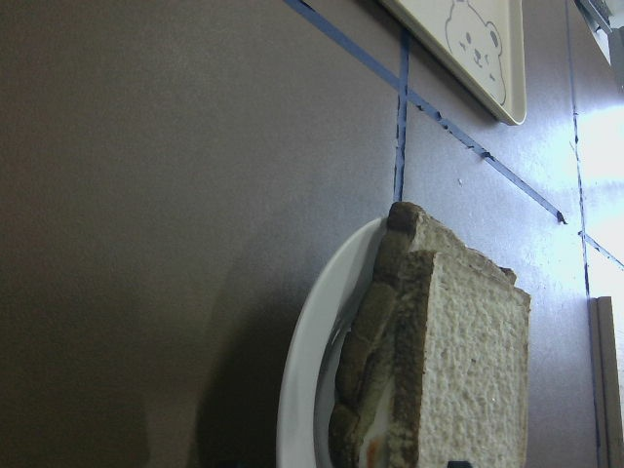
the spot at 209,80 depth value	19.8 cm
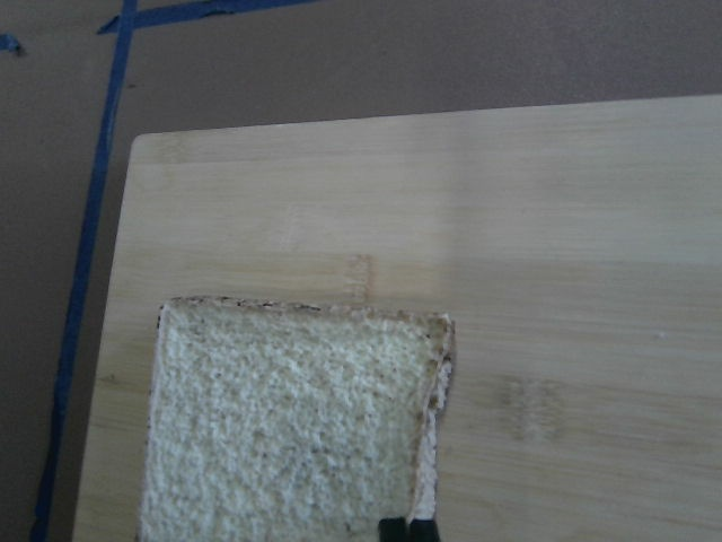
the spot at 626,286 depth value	16.2 cm
